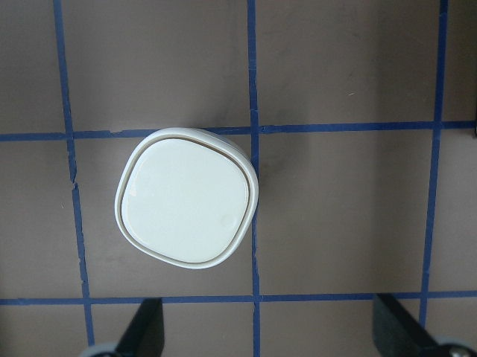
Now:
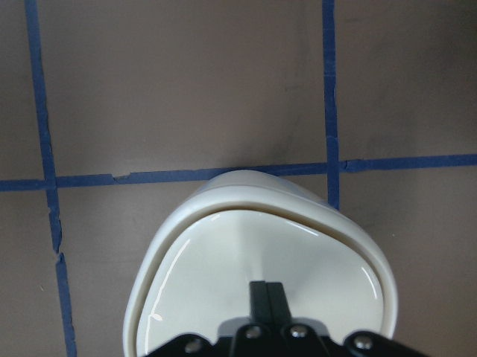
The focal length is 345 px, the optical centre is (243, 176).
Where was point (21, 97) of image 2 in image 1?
[51, 78]
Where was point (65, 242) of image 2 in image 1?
[79, 175]
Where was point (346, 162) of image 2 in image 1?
[263, 127]
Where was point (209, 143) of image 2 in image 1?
[173, 111]
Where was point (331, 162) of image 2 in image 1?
[253, 126]
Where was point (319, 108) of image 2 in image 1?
[245, 91]
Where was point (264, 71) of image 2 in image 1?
[209, 65]
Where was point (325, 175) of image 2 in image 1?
[249, 135]
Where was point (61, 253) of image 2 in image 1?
[76, 183]
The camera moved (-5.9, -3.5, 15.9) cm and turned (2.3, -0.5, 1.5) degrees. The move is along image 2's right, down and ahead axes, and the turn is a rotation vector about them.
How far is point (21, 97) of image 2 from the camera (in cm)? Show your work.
In image 1: (51, 78)
Lens distortion: small
Corrected for the turn = (51, 78) rotated by (-2.3, 0.5, -1.5) degrees = (55, 98)
Shift in x = 55 - 21 = 34 px
Pixels from centre = 55 - 243 = -188 px
Depth = (focal length * move right - pixels from centre * move ahead) / shift = (345 * (-5.9) - (-188) * 15.9) / 34 = (-2035.5 - (-2989.2)) / 34 = 953.7 / 34 = 28.1 cm
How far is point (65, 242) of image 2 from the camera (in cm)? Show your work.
In image 1: (79, 175)
Lens distortion: small
Corrected for the turn = (79, 175) rotated by (-2.3, 0.5, -1.5) degrees = (83, 193)
Shift in y = 193 - 242 = -49 px
Pixels from centre = 193 - 176 = 17 px
Depth = (focal length * move down - pixels from centre * move ahead) / shift = (345 * (-3.5) - 17 * 15.9) / (-49) = (-1207.5 - 270.3) / (-49) = -1477.8 / (-49) = 30.2 cm
